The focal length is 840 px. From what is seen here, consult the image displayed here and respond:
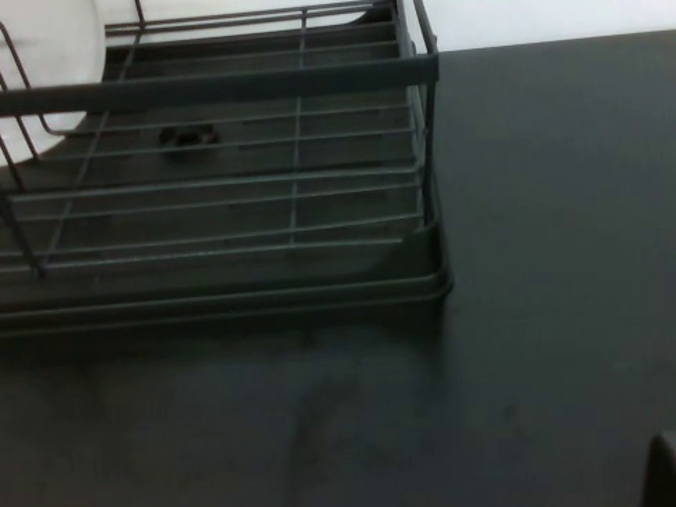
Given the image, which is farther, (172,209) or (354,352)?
(172,209)

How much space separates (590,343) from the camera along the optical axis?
387mm

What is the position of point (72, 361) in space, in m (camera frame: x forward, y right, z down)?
(0.404, -0.125, 0.051)

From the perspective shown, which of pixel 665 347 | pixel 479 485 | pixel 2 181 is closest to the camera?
pixel 479 485

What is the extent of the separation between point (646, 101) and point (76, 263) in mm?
364

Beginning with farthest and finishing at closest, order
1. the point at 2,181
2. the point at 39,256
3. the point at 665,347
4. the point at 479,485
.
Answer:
the point at 2,181 → the point at 39,256 → the point at 665,347 → the point at 479,485

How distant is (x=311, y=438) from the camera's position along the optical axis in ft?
1.176

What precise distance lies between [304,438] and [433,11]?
1.302 feet

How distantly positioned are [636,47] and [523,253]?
0.244m

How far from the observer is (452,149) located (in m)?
0.516

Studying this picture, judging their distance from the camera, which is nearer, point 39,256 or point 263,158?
point 39,256

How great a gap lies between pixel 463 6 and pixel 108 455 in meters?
0.436

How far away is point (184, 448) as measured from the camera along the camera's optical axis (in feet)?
1.181

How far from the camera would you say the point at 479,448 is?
348 millimetres

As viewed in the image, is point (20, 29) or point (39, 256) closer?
point (39, 256)

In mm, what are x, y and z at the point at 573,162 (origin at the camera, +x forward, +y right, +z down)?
(496, 140, -54)

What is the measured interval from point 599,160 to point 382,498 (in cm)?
26.2

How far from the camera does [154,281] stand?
1.431 ft

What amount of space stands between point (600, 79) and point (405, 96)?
133mm

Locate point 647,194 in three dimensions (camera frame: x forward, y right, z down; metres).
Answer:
(0.467, 0.174, -0.033)

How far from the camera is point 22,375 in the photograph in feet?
1.312

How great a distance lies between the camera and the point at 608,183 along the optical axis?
18.85 inches

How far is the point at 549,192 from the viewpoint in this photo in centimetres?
47.5
